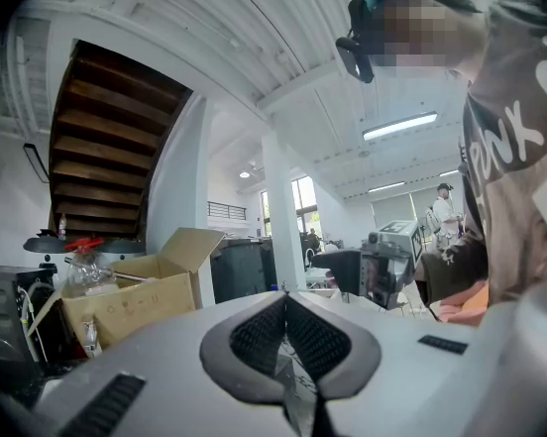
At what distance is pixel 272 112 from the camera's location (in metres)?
1.620

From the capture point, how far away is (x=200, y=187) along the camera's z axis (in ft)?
3.433

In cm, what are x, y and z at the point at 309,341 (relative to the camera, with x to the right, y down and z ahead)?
(2.1, 7.4, 7.3)

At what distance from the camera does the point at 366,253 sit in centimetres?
24.1

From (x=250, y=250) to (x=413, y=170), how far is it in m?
5.380

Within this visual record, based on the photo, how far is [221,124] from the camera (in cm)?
267.8

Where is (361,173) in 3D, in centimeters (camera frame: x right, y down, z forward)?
(252.3, -130.8, 383.2)

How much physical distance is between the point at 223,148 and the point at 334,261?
12.764 ft

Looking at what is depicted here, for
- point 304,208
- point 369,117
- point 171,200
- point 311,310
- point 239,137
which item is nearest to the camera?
point 311,310

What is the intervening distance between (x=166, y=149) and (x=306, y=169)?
2516 millimetres

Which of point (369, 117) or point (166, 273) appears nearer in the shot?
point (166, 273)

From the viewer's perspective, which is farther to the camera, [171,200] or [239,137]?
[239,137]

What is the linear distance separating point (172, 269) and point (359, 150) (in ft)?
11.190

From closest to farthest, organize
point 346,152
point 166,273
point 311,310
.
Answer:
point 311,310, point 166,273, point 346,152

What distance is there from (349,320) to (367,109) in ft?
8.676

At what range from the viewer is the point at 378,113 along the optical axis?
169.7 cm

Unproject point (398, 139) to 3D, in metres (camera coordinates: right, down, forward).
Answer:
(2.538, -1.651, 2.269)

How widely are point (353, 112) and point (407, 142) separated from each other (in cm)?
187.8

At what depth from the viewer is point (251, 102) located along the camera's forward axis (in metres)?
1.409

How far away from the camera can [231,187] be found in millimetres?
5450

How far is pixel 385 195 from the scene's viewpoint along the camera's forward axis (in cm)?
437.7

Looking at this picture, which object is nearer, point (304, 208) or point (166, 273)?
point (166, 273)

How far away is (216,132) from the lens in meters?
2.874
